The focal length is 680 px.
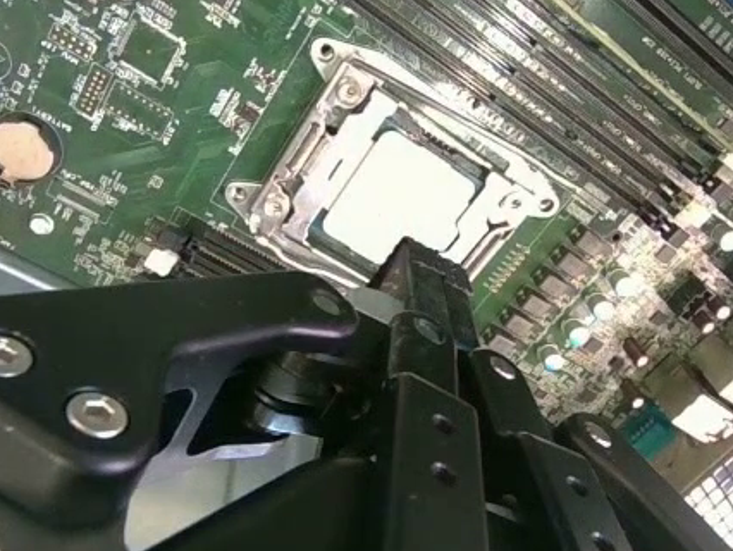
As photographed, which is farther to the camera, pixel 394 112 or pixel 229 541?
pixel 394 112

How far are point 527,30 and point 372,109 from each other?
0.055 metres

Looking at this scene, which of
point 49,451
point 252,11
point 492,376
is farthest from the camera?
point 252,11

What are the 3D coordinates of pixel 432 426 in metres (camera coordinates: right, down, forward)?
(0.009, 0.021, 0.093)

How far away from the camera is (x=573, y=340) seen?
0.270 m

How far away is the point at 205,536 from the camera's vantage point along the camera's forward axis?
68 millimetres

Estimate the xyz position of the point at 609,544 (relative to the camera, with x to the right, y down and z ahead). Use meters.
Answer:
(0.031, 0.035, 0.085)

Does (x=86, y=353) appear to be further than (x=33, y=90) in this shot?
No

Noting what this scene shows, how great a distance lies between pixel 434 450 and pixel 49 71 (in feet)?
0.633

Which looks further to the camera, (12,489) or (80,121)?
(80,121)

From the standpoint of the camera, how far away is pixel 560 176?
9.70 inches

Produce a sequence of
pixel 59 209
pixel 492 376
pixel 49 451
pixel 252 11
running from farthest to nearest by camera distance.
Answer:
pixel 59 209 > pixel 252 11 > pixel 492 376 > pixel 49 451

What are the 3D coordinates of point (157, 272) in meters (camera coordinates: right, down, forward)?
(-0.072, -0.001, 0.237)

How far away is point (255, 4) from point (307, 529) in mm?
181

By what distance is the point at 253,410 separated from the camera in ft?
0.358

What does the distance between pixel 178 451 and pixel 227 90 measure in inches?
6.10

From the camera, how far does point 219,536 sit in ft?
0.225

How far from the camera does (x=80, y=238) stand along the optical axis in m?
0.247

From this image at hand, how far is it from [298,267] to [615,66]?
0.129 meters

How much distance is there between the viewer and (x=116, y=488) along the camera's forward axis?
69 mm

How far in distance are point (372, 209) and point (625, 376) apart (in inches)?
5.46

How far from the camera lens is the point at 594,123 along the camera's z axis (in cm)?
23.7

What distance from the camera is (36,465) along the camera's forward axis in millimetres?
66
